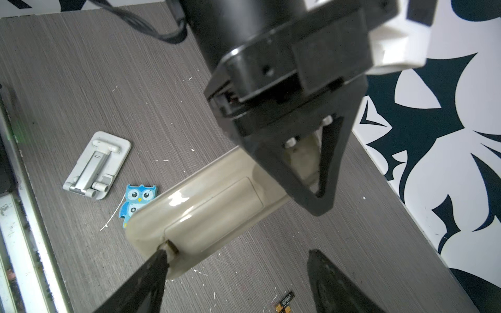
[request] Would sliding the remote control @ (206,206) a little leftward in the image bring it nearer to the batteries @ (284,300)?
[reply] no
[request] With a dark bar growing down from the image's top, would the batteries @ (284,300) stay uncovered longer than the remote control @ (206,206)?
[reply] yes
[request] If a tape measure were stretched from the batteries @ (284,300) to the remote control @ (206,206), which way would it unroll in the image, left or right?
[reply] left
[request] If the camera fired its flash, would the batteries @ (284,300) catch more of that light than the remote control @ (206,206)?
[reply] no
